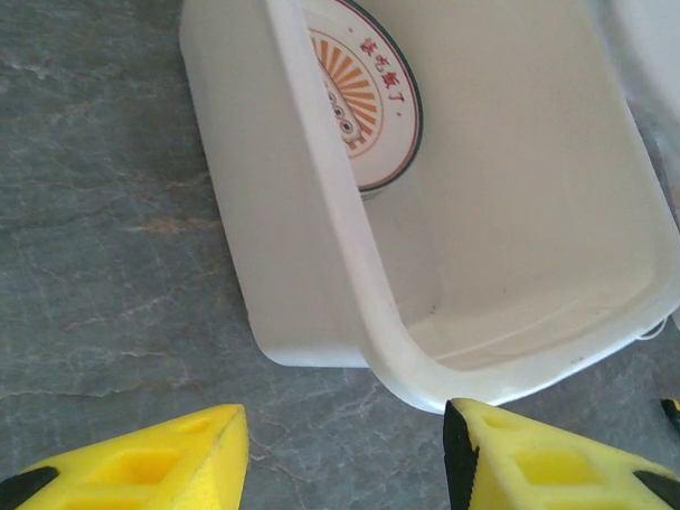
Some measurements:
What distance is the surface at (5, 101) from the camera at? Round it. 27cm.
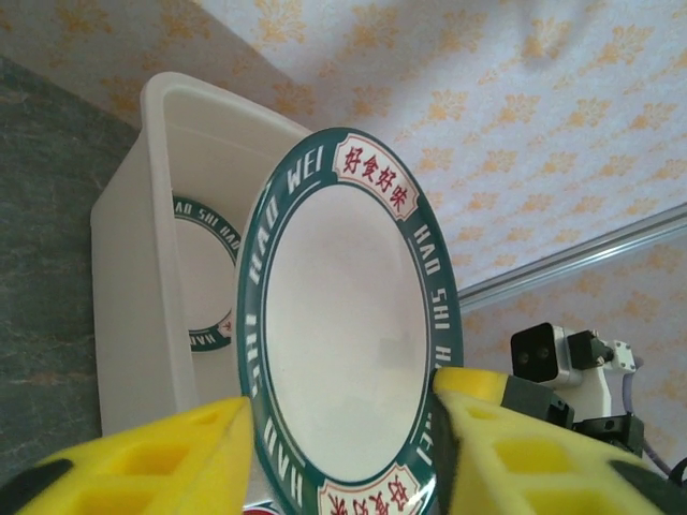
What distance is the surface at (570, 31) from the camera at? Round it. 44cm.
